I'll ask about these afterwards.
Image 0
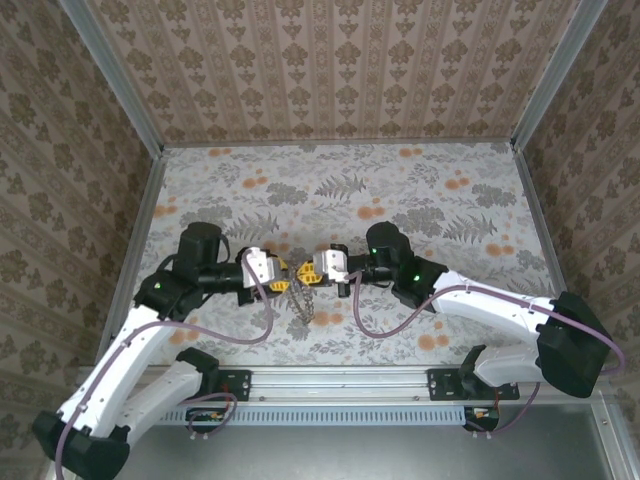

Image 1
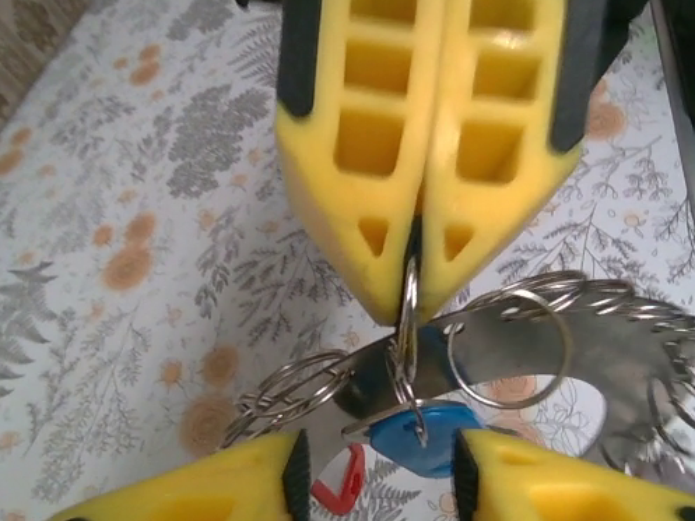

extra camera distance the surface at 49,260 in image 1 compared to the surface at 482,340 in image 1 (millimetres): 380
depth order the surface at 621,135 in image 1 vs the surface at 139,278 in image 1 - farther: surface at 139,278 in image 1
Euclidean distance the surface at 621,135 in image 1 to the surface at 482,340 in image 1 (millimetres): 340
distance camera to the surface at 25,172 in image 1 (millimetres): 595
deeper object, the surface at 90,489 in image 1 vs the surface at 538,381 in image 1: surface at 90,489 in image 1
